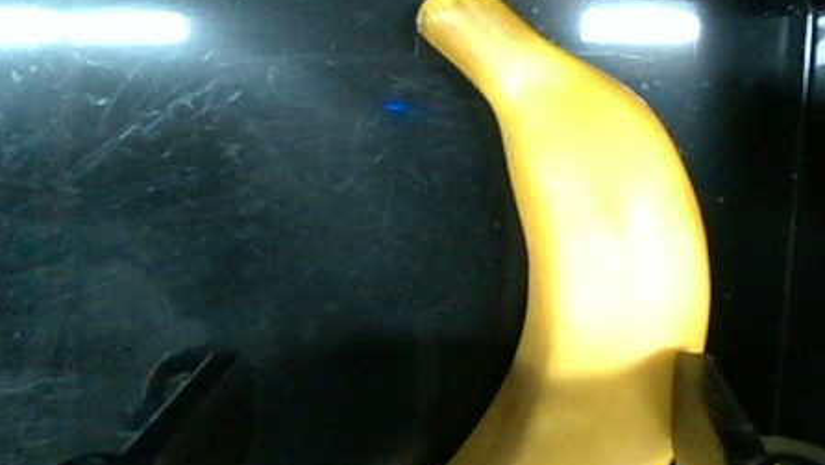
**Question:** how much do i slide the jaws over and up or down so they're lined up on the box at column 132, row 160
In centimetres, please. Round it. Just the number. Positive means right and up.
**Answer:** (-8, 5)

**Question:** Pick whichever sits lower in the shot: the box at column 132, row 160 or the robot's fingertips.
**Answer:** the robot's fingertips

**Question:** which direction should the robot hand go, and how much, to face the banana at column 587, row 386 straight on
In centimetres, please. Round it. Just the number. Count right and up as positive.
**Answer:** (3, 1)

